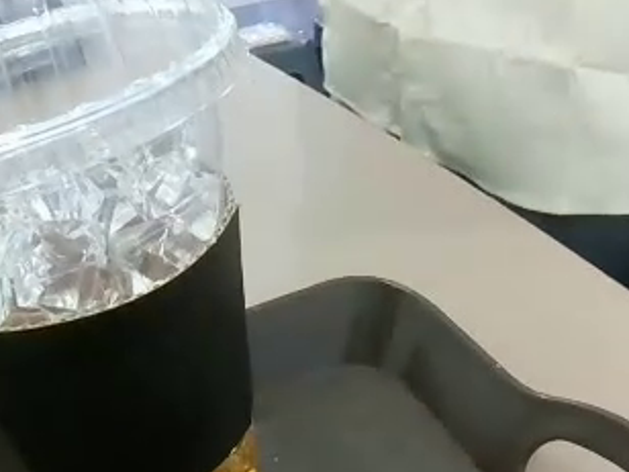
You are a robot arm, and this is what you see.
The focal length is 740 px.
Question: I wonder if point (207, 189) is further away from the camera than point (62, 199). Answer in JSON.
Answer: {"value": true}

Question: Need to know how much deeper point (470, 62) is than point (111, 421). Measure in millimetres. Answer in JSON.
Answer: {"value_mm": 364}

Question: Who is nearer to the camera, point (211, 470) or the dome cup at (82, 268)? Answer in JSON.
Answer: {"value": "dome cup at (82, 268)"}

Question: camera to point (572, 391) distance pls
Measure in millimetres. Answer in JSON.
Answer: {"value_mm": 259}

Question: Point (374, 309): less than 130 millimetres from camera? Answer in JSON.
Answer: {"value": false}

Question: Tell me how far it is between point (572, 391) and the dome cup at (82, 268). Measure in millimetres. Answer in JSON.
Answer: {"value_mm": 199}

